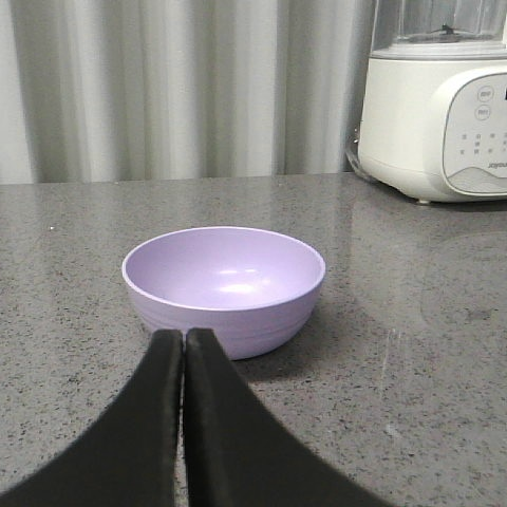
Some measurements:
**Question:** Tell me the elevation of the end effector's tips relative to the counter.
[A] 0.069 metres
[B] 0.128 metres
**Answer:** B

